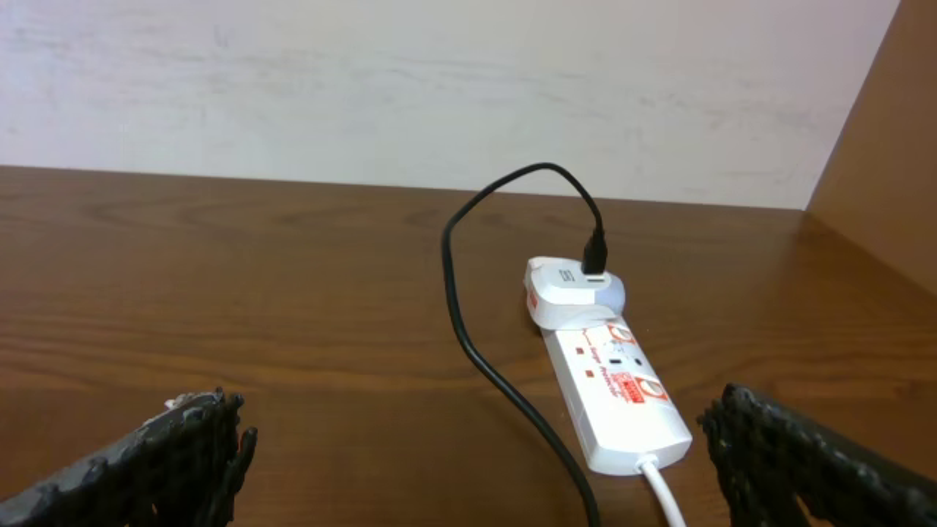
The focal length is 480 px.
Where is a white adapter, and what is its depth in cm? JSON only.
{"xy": [633, 432], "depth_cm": 27.4}
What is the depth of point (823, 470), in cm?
6.7
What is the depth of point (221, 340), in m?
0.344
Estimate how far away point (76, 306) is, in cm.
36.0
